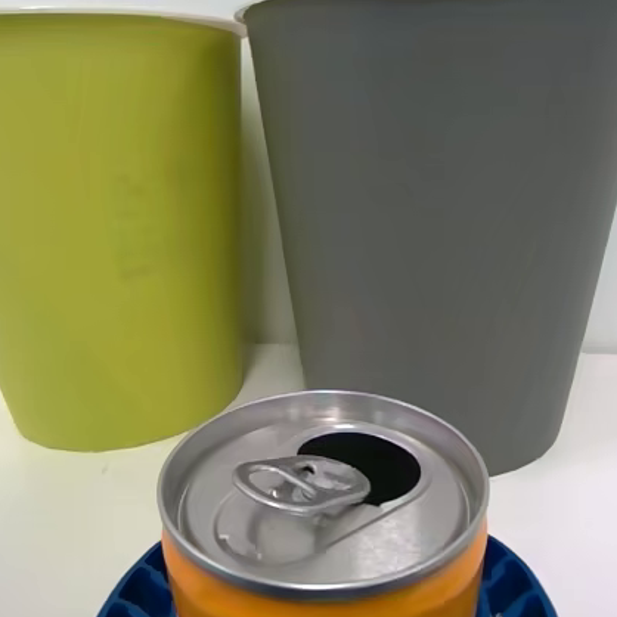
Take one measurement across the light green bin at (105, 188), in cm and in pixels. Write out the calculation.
True size ≈ 23.0 cm
Edge pixels: (107, 14), (107, 447)
Size in the image = 447 − 14 = 433 px
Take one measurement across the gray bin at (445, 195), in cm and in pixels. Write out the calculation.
True size ≈ 17.0 cm
Edge pixels: (267, 144), (609, 231)
Size in the image = √((609 − 267)² + (231 − 144)²) = 353 px
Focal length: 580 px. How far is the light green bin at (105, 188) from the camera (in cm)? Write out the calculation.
Distance = focal length × true size / size in the image = 580 × 23.0 / 433 = 30.8 cm
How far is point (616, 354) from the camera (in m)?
0.437
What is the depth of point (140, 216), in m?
0.295
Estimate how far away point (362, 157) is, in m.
0.237
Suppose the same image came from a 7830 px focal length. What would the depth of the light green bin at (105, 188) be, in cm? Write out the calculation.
Distance = focal length × true size / size in the image = 7830 × 23.0 / 433 = 415.9 cm
